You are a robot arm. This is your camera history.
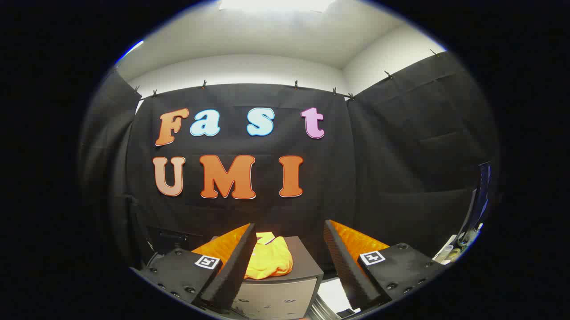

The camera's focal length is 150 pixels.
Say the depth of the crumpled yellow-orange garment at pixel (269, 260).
around 39.8 cm

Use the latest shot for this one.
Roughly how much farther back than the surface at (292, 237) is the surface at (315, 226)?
around 44.9 cm

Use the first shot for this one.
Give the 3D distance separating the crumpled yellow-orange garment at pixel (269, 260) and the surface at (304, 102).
around 135.3 cm

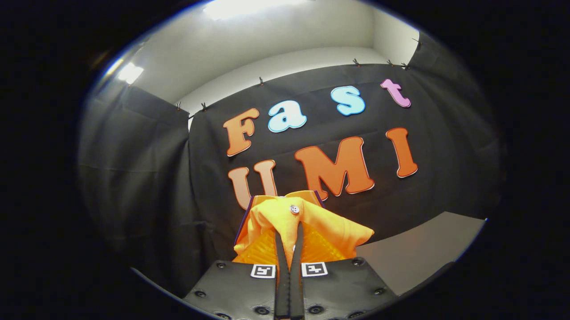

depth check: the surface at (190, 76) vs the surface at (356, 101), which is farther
the surface at (190, 76)

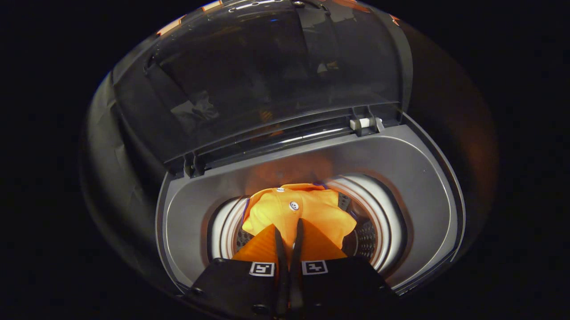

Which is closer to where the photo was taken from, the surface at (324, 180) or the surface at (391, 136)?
the surface at (391, 136)

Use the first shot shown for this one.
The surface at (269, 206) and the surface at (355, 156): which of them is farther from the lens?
the surface at (355, 156)

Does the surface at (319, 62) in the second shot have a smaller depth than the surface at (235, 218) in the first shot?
no

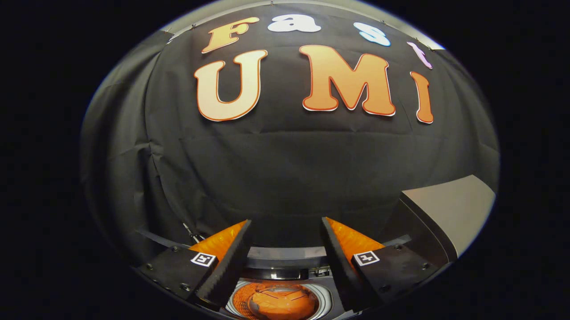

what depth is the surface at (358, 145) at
around 46.2 cm

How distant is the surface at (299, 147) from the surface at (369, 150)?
around 25.5 cm

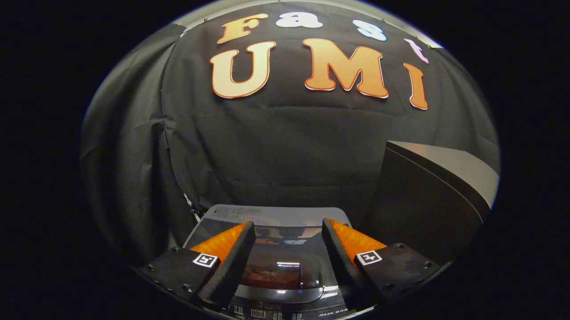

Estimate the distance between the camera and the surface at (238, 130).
around 55.7 cm

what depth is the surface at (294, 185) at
around 62.3 cm

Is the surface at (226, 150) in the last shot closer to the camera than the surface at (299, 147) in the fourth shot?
no

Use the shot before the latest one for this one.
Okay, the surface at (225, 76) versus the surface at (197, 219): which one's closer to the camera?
the surface at (225, 76)

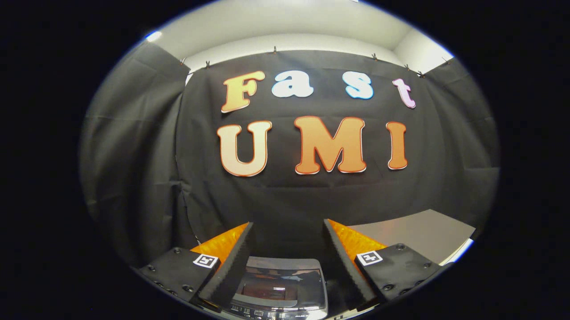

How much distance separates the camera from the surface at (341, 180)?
around 68.4 cm

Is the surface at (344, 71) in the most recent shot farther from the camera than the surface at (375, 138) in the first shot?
no

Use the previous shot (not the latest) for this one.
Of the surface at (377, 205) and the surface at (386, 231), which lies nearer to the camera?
the surface at (386, 231)

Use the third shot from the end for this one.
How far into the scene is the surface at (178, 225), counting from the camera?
around 55.3 cm

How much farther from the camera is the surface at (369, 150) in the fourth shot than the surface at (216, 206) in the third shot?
26.7 cm

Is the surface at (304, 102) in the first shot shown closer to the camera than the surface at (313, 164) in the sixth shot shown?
no

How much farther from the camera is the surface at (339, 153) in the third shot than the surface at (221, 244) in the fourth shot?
7.2 cm

